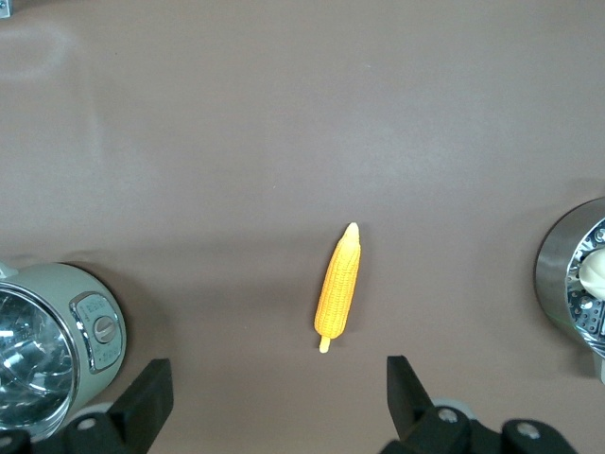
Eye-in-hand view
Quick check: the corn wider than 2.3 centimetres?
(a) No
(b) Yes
b
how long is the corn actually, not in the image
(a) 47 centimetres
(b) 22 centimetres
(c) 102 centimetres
b
